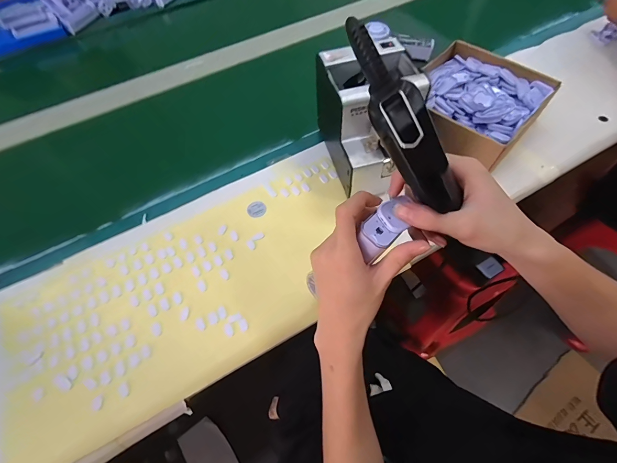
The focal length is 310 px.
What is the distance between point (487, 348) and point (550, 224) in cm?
57.3

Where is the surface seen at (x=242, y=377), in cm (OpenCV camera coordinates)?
(-10.6, 23.4, 49.4)

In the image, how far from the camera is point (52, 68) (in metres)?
0.890

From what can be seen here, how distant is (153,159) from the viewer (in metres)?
0.731

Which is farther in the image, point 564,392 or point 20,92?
point 564,392

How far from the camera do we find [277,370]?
46.4 centimetres

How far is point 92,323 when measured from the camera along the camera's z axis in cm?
40.8

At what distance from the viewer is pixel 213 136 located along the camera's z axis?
0.791 metres

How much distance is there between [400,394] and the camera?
448 millimetres

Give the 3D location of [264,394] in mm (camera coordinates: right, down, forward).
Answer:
(-68, 252, 475)

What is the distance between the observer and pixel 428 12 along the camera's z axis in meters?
1.496

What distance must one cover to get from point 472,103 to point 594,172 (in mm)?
399

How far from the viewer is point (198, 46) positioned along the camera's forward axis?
40.58 inches

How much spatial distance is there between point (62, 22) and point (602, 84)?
1.278 metres

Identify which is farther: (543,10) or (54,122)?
(543,10)

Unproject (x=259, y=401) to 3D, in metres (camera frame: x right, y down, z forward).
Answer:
(-0.078, 0.267, 0.482)

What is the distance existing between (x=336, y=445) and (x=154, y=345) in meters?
0.245

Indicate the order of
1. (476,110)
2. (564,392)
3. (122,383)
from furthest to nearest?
1. (564,392)
2. (476,110)
3. (122,383)

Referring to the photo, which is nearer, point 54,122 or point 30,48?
point 54,122

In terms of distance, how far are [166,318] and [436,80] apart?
58.3 centimetres

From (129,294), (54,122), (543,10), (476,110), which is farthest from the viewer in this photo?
(543,10)

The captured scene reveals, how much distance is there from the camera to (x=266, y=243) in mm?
459

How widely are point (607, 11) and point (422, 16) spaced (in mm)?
1032
